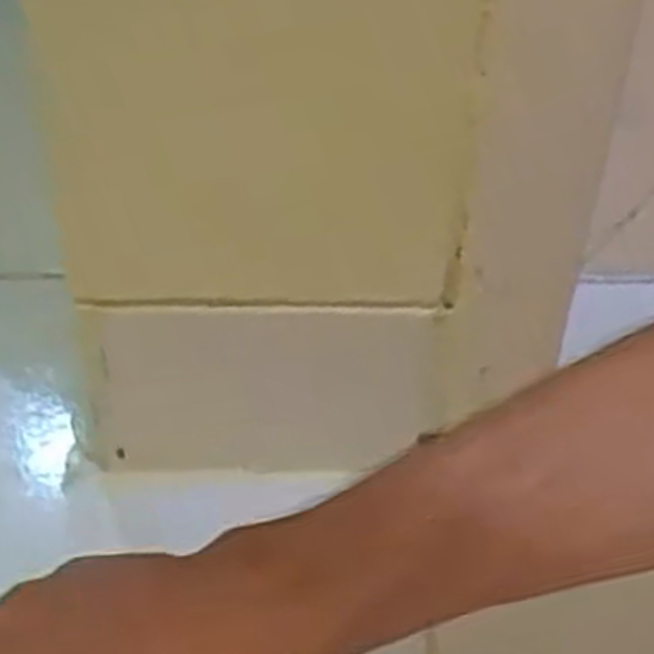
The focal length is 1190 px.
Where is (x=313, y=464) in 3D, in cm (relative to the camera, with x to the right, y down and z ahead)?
(-0.6, 6.3, 53.9)

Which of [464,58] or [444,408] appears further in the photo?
[444,408]

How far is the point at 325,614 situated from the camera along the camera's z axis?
32.1cm

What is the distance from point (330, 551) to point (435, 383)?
7.52 inches

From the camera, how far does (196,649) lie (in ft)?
1.090

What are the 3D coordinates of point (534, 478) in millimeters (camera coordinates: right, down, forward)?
(57, 41, 321)

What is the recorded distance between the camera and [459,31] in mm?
391

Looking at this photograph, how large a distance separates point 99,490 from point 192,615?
8.47 inches

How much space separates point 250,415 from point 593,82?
0.668 feet

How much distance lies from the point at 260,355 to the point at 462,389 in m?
0.088

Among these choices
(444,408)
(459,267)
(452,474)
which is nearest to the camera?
(452,474)

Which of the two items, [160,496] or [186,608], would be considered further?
[160,496]

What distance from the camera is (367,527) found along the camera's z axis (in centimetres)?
32.5

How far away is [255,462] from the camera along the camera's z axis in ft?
1.760

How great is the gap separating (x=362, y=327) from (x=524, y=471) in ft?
0.550

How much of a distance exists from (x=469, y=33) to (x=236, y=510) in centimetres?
25.5

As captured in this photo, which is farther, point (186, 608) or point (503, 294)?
point (503, 294)

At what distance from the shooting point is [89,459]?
1.759 feet

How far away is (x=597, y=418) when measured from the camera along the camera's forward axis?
323mm

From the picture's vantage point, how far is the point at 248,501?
549 millimetres

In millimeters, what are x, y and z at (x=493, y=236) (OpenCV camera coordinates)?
(63, -34, 452)

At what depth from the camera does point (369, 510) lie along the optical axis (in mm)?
330

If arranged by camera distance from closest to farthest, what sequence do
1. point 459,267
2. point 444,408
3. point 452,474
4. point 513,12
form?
point 452,474 < point 513,12 < point 459,267 < point 444,408
